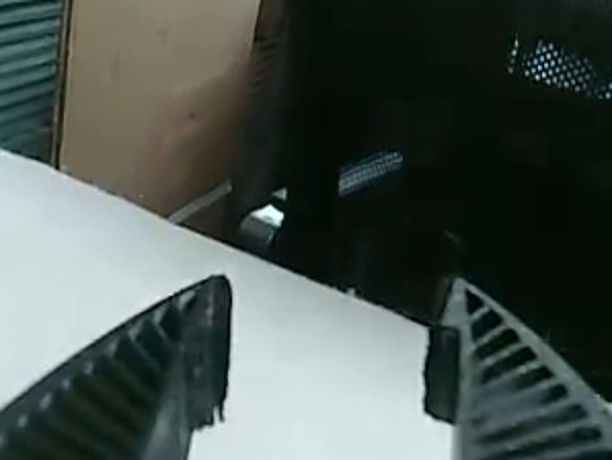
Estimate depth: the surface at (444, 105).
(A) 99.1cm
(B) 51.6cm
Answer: (B) 51.6cm
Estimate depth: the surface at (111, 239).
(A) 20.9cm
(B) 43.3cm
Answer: (B) 43.3cm
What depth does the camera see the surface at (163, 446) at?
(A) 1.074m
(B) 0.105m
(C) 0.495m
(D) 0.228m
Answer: (B) 0.105m
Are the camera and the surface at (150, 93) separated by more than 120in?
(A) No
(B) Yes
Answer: (A) No
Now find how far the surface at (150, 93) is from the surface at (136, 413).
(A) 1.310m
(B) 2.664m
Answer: (A) 1.310m
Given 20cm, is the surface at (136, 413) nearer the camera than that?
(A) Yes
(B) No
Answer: (A) Yes
